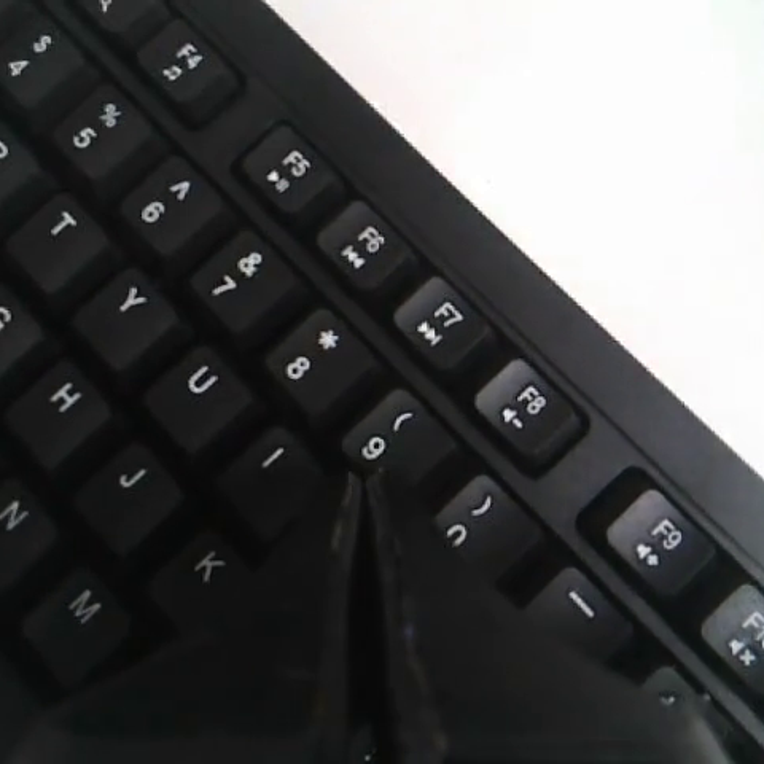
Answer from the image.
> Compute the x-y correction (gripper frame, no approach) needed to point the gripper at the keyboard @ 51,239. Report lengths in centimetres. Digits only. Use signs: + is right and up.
(-5.4, 4.3)
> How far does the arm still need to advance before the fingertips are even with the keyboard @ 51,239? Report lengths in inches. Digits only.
1.5
